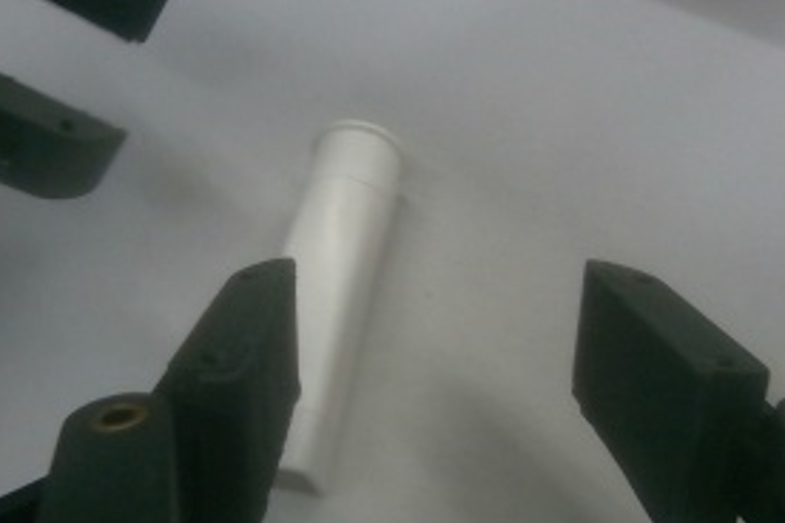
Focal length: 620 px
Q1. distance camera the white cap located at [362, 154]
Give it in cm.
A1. about 15.8cm

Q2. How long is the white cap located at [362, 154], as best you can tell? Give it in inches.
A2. about 0.9in

